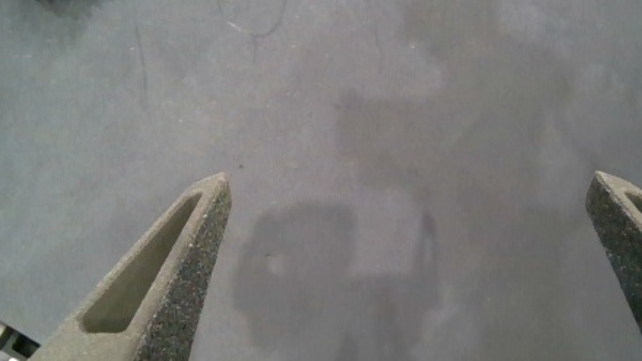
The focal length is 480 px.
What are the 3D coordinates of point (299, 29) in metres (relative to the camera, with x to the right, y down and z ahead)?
(-0.012, -0.094, 0.305)

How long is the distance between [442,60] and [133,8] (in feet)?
0.635

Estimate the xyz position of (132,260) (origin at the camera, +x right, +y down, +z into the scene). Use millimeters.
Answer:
(-36, 16, 94)

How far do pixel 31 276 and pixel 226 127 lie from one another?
0.149 meters

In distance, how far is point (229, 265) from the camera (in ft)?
0.987

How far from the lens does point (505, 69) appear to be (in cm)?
30.5

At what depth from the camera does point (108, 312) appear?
86mm

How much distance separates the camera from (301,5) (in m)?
0.306

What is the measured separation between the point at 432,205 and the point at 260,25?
6.16 inches

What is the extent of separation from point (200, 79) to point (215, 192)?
20.4 centimetres

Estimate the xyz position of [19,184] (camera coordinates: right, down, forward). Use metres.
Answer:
(-0.180, 0.003, 0.302)

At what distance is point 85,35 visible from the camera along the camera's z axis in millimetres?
304

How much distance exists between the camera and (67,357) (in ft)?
0.245

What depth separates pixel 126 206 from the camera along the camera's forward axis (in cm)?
30.2

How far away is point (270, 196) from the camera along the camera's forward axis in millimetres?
302

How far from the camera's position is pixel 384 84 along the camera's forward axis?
0.304 m

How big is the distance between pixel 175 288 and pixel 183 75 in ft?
0.774

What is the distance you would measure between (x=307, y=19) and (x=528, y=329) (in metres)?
0.248
